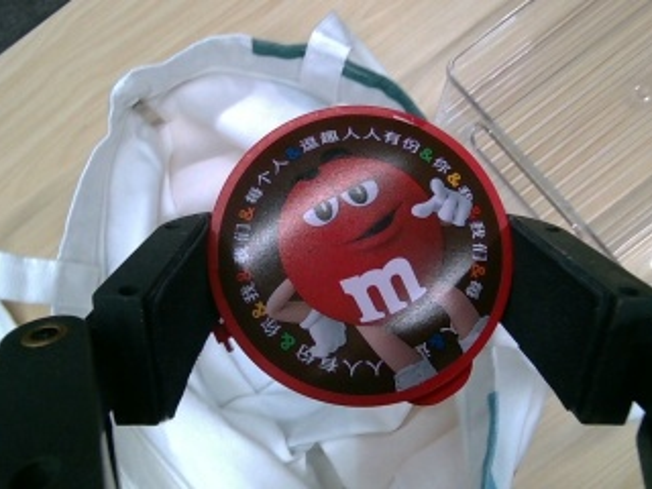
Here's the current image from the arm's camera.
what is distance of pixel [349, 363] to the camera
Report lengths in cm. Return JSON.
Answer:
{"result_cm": 8.8}
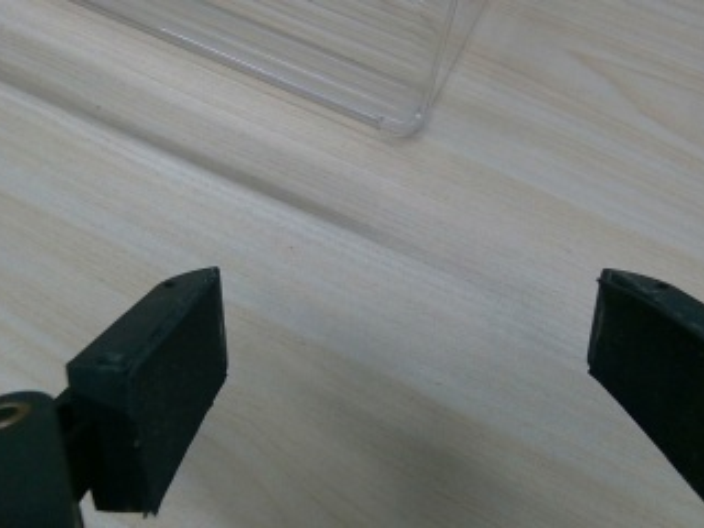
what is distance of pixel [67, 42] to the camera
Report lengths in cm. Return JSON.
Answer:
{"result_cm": 17.8}
